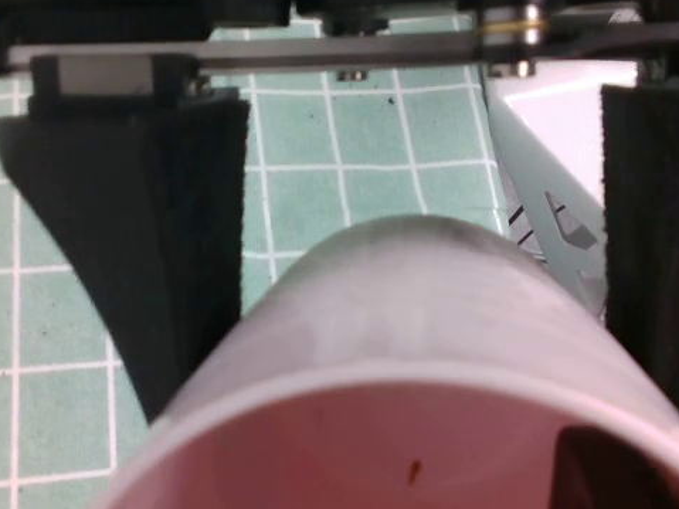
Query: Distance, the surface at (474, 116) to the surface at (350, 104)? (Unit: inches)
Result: approx. 2.5 in
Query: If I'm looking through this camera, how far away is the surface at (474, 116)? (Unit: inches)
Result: approx. 17.8 in
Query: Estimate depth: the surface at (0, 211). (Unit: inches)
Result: approx. 15.8 in
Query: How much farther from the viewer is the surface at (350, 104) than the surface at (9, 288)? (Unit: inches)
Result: approx. 2.4 in
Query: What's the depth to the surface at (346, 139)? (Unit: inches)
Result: approx. 17.2 in
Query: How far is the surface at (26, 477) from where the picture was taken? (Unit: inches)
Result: approx. 13.7 in
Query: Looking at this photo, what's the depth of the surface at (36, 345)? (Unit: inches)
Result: approx. 14.8 in
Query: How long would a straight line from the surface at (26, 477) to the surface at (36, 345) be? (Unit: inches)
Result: approx. 2.3 in
